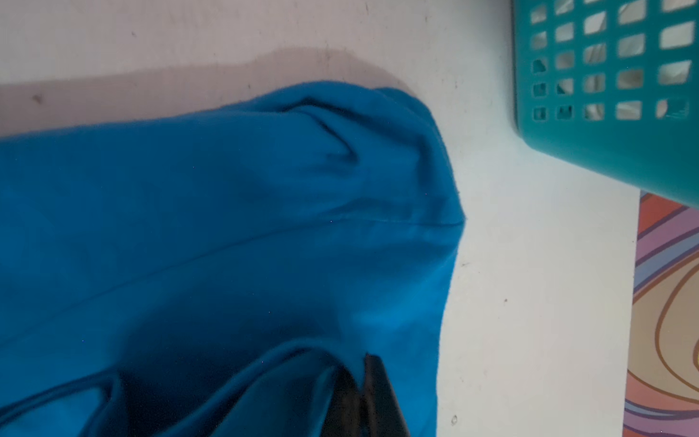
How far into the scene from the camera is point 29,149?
0.08m

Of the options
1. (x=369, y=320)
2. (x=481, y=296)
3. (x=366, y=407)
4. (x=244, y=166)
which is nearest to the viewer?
(x=366, y=407)

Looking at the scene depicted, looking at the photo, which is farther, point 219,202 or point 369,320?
point 369,320

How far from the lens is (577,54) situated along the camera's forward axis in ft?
0.40

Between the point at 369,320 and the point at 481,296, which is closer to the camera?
the point at 369,320

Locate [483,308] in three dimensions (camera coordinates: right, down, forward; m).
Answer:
(0.079, 0.049, 0.190)

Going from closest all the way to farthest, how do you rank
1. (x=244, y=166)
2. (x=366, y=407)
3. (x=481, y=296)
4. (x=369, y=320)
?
(x=366, y=407), (x=244, y=166), (x=369, y=320), (x=481, y=296)

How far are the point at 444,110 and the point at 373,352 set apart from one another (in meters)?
0.11

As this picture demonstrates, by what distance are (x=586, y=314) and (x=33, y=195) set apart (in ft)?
1.03

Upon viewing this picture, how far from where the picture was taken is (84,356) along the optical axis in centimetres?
9.3

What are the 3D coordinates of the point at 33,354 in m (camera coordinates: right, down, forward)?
(-0.081, 0.032, 0.087)

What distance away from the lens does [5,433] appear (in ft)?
0.29

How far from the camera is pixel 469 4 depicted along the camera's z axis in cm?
14.2

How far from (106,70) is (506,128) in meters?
0.17

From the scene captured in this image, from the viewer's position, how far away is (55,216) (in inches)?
3.22

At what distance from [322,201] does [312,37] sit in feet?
0.19

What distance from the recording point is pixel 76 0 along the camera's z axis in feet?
0.28

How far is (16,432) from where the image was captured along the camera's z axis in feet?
0.29

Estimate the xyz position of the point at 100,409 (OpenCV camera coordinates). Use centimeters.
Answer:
(-7.0, 5.0, 9.7)

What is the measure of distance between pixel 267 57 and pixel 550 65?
0.402 feet

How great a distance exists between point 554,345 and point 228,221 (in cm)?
24.2

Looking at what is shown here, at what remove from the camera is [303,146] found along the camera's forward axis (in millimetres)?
104

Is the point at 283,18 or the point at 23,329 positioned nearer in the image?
the point at 23,329
